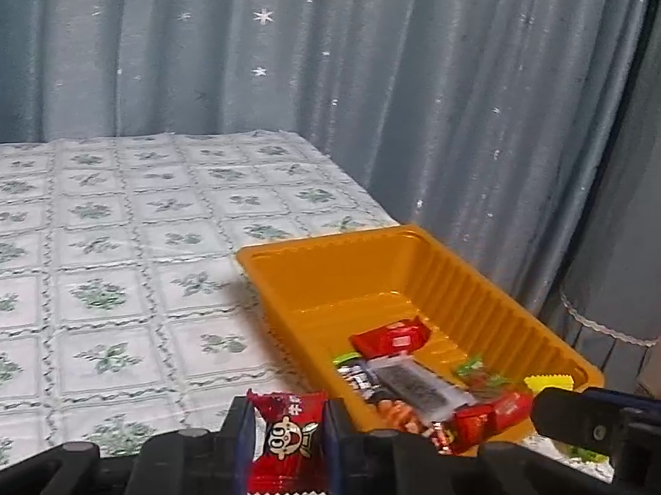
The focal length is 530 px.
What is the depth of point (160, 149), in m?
0.82
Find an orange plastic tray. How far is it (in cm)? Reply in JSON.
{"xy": [326, 288], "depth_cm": 52.4}
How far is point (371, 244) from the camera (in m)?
0.54
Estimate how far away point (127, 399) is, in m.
0.39
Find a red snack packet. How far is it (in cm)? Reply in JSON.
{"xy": [404, 336], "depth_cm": 46.2}
